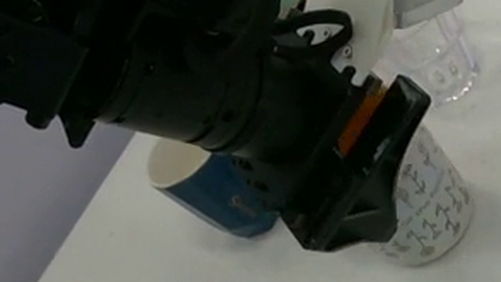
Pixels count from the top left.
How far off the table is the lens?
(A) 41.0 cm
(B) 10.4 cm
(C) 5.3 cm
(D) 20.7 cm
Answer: (A) 41.0 cm
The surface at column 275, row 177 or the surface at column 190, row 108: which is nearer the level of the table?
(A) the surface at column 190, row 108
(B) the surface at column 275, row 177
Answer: (B) the surface at column 275, row 177
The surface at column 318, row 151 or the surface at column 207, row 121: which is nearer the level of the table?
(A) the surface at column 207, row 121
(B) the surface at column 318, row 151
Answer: (B) the surface at column 318, row 151
